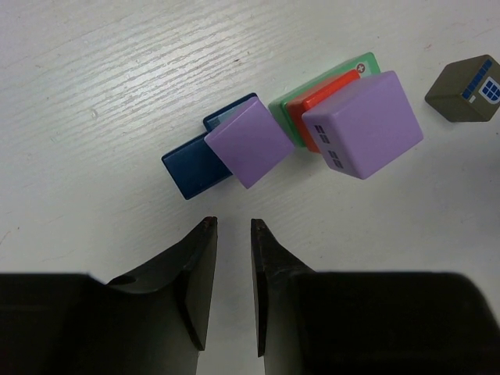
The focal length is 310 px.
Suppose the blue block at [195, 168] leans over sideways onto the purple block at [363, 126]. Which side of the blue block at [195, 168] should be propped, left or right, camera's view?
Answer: right
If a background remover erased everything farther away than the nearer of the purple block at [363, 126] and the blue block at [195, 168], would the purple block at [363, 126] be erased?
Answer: no
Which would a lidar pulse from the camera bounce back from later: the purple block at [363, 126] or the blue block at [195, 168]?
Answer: the blue block
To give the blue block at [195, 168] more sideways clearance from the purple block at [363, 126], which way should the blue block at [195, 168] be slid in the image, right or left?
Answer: left
